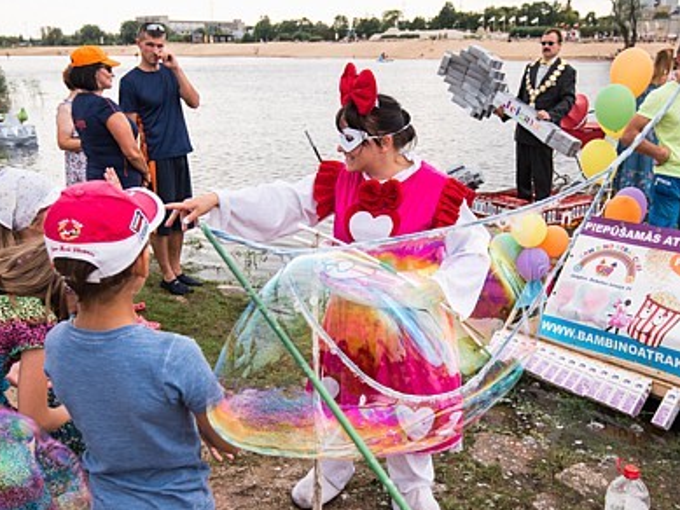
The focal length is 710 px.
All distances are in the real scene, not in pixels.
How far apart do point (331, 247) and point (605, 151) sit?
4.08 metres

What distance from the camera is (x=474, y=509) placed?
12.1ft

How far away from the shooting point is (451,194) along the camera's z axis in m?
3.17

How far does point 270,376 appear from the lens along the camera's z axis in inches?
102

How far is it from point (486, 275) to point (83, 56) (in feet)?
15.6

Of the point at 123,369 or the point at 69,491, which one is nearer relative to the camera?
the point at 123,369

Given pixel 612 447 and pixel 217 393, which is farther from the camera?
pixel 612 447

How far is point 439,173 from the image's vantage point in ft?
10.5

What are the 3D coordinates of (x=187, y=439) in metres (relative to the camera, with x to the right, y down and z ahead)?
(-0.44, 0.53, 2.04)

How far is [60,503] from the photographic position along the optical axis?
2.28 meters

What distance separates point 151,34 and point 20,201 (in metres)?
4.30

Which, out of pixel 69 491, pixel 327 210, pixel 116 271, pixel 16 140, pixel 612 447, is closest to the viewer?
pixel 116 271

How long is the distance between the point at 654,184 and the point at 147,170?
4518 mm

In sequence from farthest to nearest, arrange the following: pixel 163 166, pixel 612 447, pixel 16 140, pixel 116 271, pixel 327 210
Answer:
1. pixel 16 140
2. pixel 163 166
3. pixel 612 447
4. pixel 327 210
5. pixel 116 271

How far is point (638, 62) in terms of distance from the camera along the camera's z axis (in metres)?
6.08

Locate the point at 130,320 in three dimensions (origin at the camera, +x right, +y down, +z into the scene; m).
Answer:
(-0.57, 0.18, 1.99)

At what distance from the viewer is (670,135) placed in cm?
585

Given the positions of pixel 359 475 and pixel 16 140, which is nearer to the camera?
pixel 359 475

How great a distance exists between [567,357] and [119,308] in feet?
12.8

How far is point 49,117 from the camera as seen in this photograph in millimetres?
25915

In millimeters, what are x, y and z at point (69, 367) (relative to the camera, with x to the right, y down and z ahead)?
(-736, 312, 1974)

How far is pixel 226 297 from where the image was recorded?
23.2ft

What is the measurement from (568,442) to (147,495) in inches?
125
